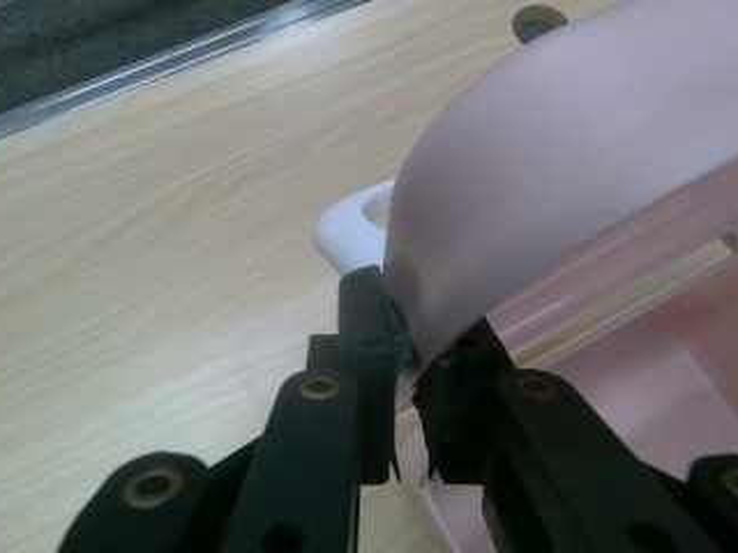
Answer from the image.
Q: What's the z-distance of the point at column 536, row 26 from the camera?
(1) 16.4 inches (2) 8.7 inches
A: 1
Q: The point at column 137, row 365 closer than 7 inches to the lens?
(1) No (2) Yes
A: 1
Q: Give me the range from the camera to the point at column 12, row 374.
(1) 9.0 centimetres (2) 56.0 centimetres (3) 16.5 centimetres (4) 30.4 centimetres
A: 4
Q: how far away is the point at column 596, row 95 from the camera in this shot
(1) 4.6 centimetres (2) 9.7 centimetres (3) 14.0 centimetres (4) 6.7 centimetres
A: 4
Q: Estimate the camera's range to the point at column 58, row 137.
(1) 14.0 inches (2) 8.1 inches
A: 1
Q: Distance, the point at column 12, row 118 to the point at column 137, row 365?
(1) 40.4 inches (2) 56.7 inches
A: 1
